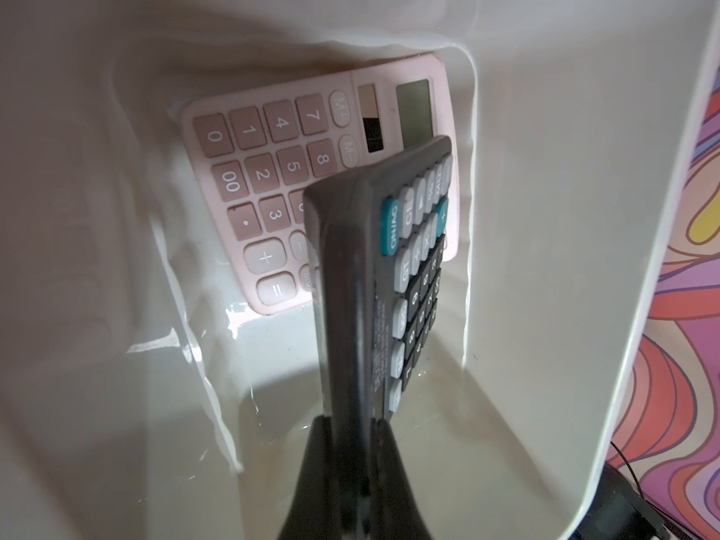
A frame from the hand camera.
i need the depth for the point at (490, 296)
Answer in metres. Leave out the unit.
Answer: 0.224
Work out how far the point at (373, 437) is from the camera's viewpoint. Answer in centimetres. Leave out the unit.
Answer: 7.5
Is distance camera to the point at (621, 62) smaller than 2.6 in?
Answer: no
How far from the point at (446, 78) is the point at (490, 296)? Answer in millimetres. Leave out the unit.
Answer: 142
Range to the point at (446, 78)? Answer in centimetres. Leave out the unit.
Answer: 17.9
